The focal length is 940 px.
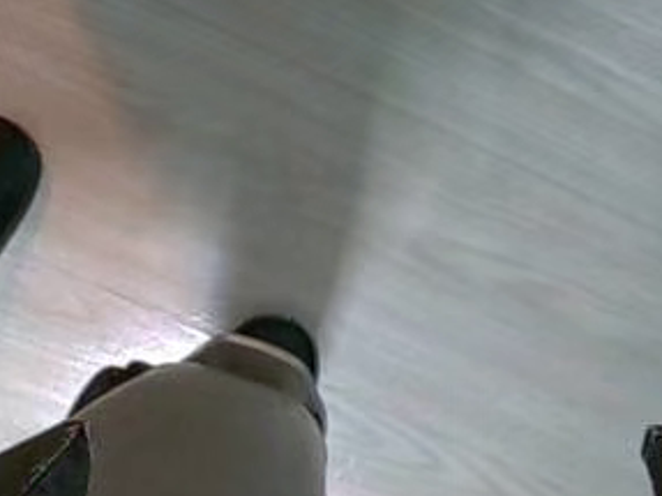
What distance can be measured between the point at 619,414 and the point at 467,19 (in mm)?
265

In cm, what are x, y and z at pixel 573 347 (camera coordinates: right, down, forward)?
(15.3, 6.3, 59.5)

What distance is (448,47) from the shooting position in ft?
1.926

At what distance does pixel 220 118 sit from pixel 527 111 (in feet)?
0.620

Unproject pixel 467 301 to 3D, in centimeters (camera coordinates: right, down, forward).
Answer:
(8.6, 3.4, 59.2)

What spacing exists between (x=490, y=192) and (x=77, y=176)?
10.14 inches

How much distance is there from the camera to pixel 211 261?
23.11 inches

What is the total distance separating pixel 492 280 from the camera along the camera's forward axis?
0.592 m

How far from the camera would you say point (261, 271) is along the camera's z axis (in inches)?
23.19

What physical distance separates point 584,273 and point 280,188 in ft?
0.650

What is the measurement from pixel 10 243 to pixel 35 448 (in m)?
0.517

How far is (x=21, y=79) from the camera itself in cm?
58.1

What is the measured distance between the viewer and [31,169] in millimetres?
570

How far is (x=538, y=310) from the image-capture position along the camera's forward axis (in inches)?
23.35

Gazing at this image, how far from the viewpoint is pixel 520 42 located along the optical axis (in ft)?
1.931

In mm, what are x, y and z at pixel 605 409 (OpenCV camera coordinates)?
(176, 103, 597)

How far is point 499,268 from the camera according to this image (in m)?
0.591

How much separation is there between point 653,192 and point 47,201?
0.378m
